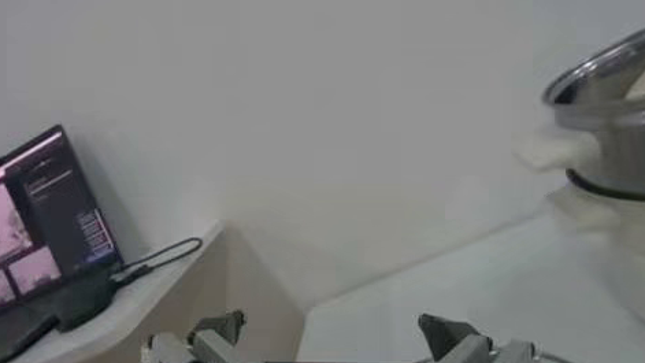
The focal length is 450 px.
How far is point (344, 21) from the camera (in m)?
0.651
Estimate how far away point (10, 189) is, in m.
0.772
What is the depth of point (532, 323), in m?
0.481
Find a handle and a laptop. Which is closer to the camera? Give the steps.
Handle: at (555, 147), depth ≈ 35.3 cm
Laptop: at (19, 237), depth ≈ 78.3 cm
Depths: 35.3 < 78.3
Answer: handle
